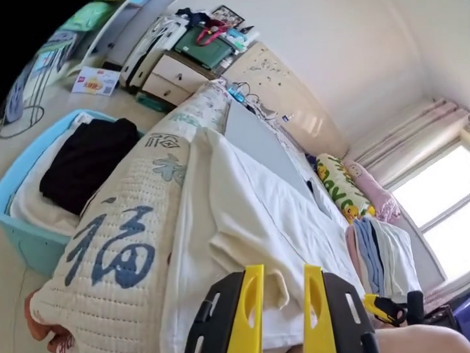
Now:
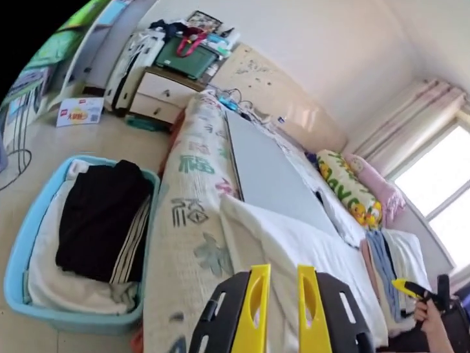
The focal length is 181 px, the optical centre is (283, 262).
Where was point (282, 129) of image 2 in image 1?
[286, 129]
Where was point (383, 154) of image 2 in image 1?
[382, 164]
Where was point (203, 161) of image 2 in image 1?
[194, 119]
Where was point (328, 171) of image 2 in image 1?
[326, 172]
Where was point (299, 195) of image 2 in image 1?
[287, 172]
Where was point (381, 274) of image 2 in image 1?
[366, 260]
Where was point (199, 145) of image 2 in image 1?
[195, 111]
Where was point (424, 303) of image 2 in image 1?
moved
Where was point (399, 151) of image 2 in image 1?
[398, 162]
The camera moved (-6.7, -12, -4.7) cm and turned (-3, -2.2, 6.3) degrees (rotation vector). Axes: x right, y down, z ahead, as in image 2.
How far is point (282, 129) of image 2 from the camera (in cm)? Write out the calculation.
Match in image 1: (286, 129)
Lens distortion: too large to triangulate
Depth by eye ≈ 187.9 cm
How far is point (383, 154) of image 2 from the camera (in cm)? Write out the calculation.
Match in image 1: (382, 164)
Lens distortion: too large to triangulate
Depth by eye ≈ 185.6 cm
